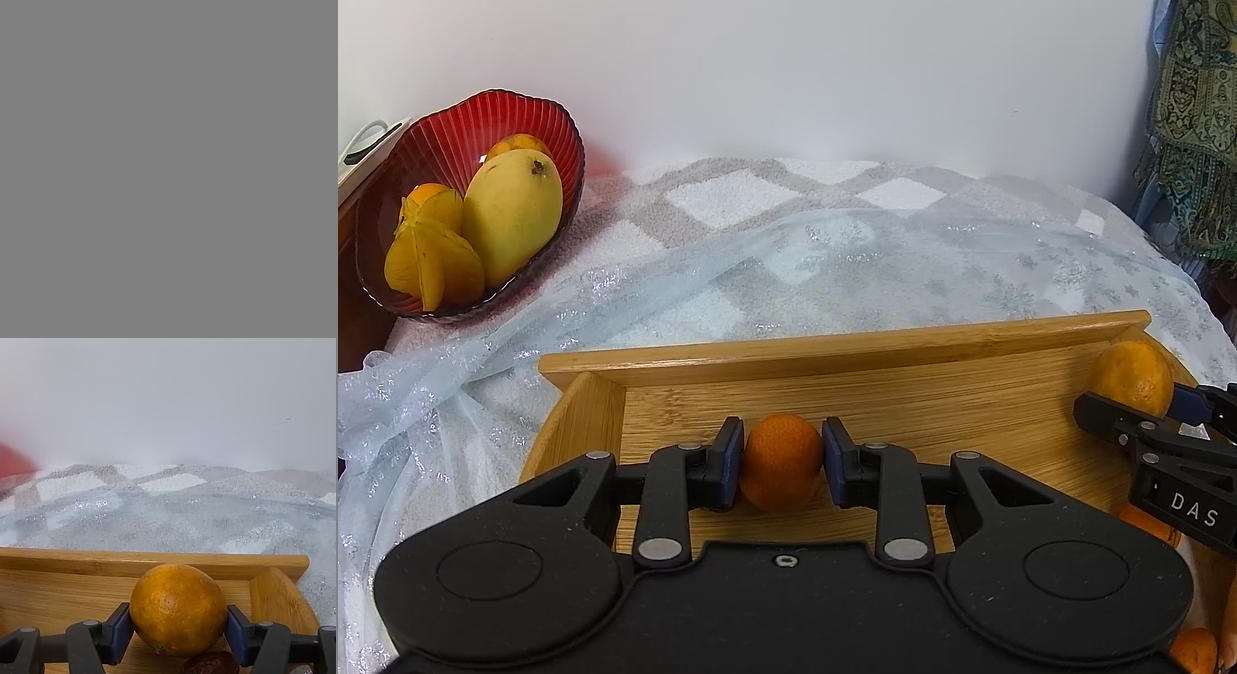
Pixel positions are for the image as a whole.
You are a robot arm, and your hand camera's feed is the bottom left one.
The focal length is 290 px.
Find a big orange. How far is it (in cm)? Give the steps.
Position in the image: (177, 614)
Endpoints: (129, 604), (227, 615)
Size in pixels = sqrt((227 - 129)^2 + (615 - 604)^2) = 99 px
Physical size: about 4.3 cm
Depth = focal length * physical size / size in pixels = 290 * 4.3 / 99 = 12.6 cm
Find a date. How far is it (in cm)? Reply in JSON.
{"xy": [208, 668], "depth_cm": 13.2}
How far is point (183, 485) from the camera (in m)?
0.385
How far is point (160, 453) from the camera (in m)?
0.473
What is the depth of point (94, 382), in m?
0.403
